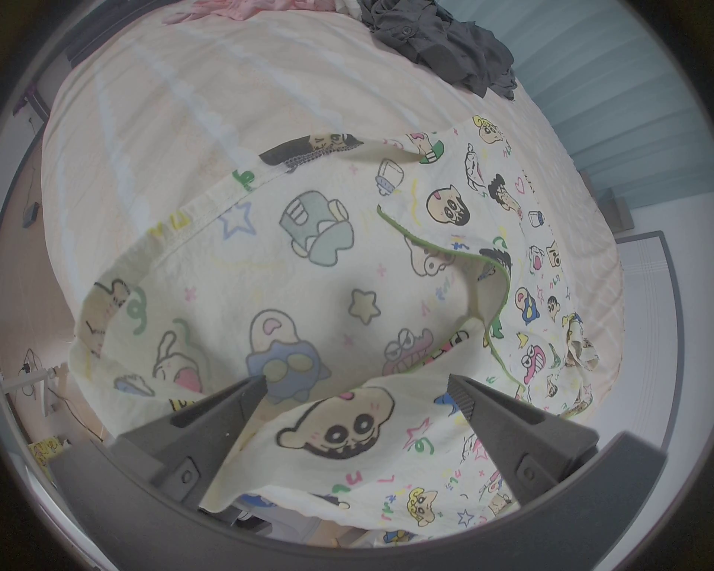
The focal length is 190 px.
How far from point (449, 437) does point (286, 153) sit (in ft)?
0.82

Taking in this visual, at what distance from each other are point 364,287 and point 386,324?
0.091 feet

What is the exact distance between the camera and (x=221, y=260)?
0.304 feet

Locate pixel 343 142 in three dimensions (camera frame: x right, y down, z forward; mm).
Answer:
(-8, -97, 112)

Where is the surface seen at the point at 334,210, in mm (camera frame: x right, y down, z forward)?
(-13, -47, 117)

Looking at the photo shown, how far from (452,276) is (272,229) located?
13.4cm

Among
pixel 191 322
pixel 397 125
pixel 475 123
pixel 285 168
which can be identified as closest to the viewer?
pixel 191 322

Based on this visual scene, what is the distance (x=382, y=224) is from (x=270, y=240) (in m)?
0.07

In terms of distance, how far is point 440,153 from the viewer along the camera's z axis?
14.6cm

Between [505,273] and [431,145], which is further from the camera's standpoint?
[431,145]

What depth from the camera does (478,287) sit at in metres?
0.15

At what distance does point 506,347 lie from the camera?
5.87 inches

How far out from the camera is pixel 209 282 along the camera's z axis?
0.09 metres

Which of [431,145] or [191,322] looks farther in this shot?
[431,145]

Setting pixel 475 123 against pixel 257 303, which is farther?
pixel 475 123

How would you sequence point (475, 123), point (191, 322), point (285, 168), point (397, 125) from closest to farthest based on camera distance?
point (191, 322) → point (285, 168) → point (397, 125) → point (475, 123)

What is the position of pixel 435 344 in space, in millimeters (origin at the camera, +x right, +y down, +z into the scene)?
(58, 44, 133)

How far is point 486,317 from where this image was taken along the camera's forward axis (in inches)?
5.09

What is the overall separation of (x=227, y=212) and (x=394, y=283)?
0.11 m

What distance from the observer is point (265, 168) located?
0.334 ft

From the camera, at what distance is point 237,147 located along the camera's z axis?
3.93 inches

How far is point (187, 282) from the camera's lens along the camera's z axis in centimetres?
8.5

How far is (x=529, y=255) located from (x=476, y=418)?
0.727 ft
